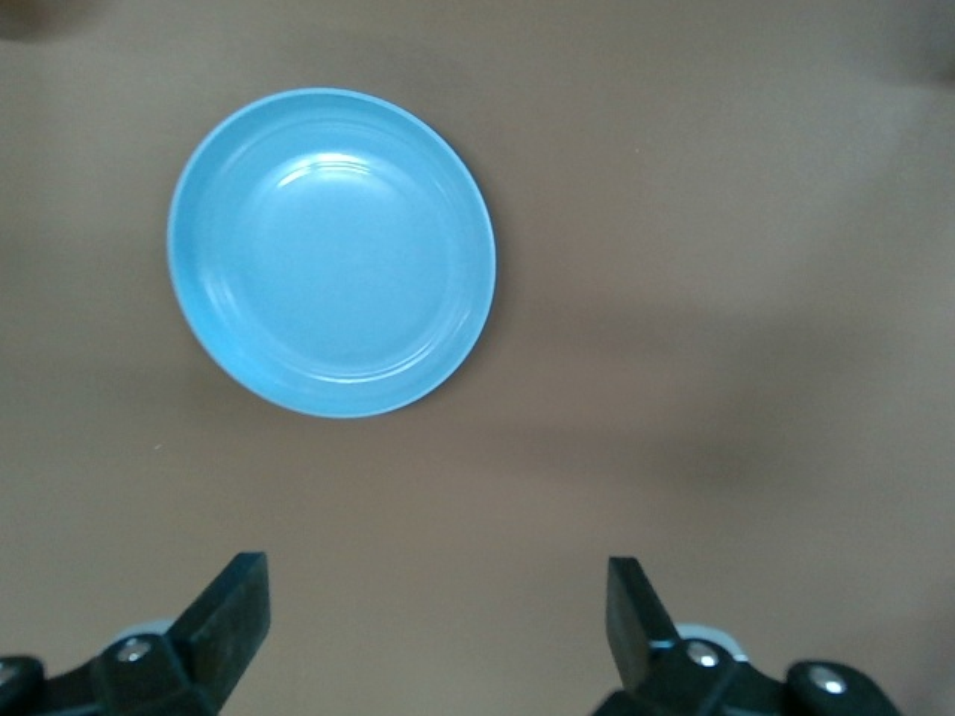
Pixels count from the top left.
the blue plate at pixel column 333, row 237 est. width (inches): 7.9
